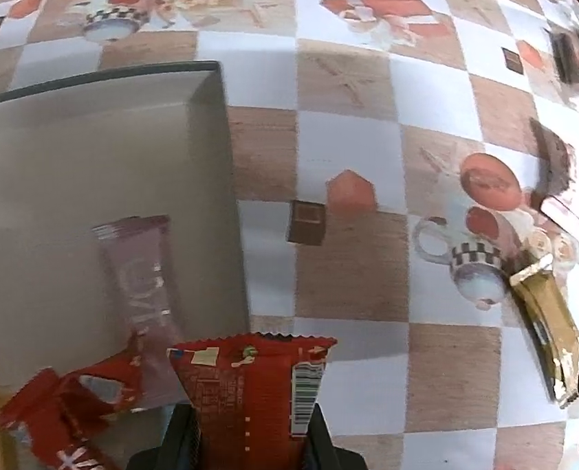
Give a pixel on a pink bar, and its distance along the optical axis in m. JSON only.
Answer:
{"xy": [142, 283], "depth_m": 0.191}

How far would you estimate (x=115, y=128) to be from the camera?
23.2 cm

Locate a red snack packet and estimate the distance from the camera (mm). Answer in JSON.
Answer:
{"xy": [249, 393], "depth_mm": 97}

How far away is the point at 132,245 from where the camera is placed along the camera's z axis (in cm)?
19.8

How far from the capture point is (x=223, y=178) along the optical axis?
9.12 inches

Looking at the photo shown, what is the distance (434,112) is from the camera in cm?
27.1

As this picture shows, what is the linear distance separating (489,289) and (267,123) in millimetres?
167

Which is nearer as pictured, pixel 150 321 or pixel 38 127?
pixel 150 321

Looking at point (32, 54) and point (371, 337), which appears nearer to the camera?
point (371, 337)

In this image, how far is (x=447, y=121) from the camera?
271mm

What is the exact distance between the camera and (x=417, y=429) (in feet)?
0.684

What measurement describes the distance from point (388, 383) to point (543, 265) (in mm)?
131

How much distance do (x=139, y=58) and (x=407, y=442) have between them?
0.287 meters

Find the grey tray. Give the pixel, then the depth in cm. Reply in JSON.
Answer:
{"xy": [49, 152], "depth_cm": 22.2}

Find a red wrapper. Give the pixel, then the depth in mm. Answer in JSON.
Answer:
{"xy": [70, 434], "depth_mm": 148}

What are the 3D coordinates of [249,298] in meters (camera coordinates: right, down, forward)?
(-0.020, 0.033, 0.217)

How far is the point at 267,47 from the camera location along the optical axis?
0.267 meters

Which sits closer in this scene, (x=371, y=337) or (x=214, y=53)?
(x=371, y=337)

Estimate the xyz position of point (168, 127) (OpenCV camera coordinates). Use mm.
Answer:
(-69, -65, 237)

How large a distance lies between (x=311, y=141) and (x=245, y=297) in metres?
0.102

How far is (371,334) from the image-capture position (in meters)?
0.220
